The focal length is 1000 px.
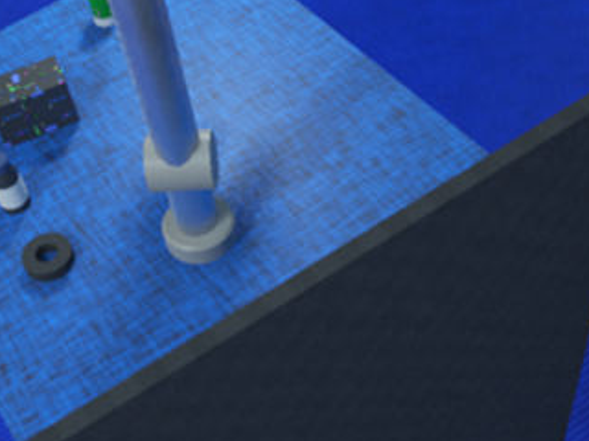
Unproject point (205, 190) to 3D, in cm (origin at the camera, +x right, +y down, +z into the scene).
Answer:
(-11.0, -3.7, 121.3)

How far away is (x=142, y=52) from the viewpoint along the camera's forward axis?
1.016m

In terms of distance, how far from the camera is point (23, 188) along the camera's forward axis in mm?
1347

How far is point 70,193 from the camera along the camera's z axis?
138.0cm

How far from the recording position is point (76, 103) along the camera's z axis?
1.497m

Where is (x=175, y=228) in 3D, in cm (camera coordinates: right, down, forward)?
(-15.4, 1.0, 127.7)

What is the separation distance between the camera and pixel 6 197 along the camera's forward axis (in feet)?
4.379

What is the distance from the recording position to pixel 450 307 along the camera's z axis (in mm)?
1107

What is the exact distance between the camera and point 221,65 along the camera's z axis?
4.980 ft

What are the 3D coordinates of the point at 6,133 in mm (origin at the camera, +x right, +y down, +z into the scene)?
(-423, -129, 1428)

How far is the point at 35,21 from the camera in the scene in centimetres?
163.7

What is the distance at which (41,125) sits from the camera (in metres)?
1.446
